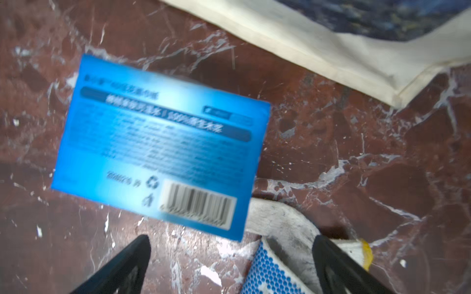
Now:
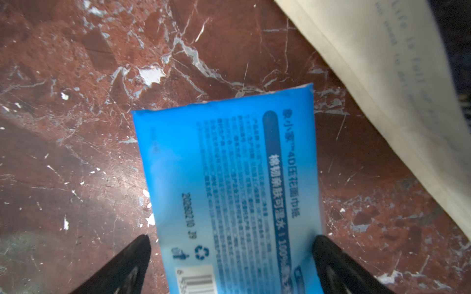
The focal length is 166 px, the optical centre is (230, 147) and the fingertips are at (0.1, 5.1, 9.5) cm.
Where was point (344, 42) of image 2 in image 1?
out of view
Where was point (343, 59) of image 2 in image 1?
[206, 8]
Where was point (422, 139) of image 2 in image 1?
[295, 39]
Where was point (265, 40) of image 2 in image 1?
[150, 21]
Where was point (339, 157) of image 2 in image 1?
[242, 81]
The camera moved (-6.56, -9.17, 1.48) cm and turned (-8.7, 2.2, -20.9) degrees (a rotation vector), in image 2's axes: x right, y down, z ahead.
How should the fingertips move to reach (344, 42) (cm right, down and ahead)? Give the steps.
Same point in image 1: out of view, so can't triangulate
Depth by eye ≈ 12.1 cm
Right of the camera ≈ 8.4 cm
Down from the camera ≈ -7.2 cm
Offset = (right, down, depth) - fingertips = (8.4, -7.2, 12.1) - (0.1, 5.1, 9.5) = (8.3, -12.3, 2.6) cm
Between the fingers? no
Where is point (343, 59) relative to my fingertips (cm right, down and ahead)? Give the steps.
Same point in image 1: (206, 8)
Lens distortion: small
Without the rotation = (206, 8) rotated by (8.7, -2.2, 20.9) degrees = (260, -42)
Shift in y = -42 - 59 = -101 px
Pixels from centre = -42 - 147 = -189 px
Depth = (focal length × move down - pixels from centre × move ahead) / shift = (166 × (-9.17) - (-189) × 1.48) / (-101) = (-1522.22 - (-279.72)) / (-101) = -1242.5 / (-101) = 12.3 cm
Right of the camera ≈ 8.5 cm
Down from the camera ≈ -6.1 cm
Offset = (right, down, depth) - fingertips = (8.5, -6.1, 12.3) - (0.1, 5.1, 9.5) = (8.4, -11.2, 2.8) cm
Between the fingers? no
